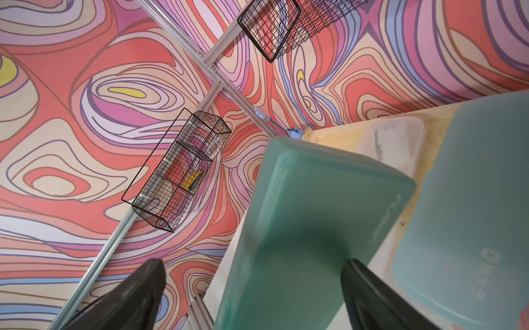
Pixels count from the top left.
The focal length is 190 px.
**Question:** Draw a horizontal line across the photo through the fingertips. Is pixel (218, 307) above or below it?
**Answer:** Below

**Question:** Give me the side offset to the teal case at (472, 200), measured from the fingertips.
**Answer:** 0.198 m to the right

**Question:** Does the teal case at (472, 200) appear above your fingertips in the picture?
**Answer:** Yes

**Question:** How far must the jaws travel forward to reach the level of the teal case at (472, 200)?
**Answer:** About 0.078 m

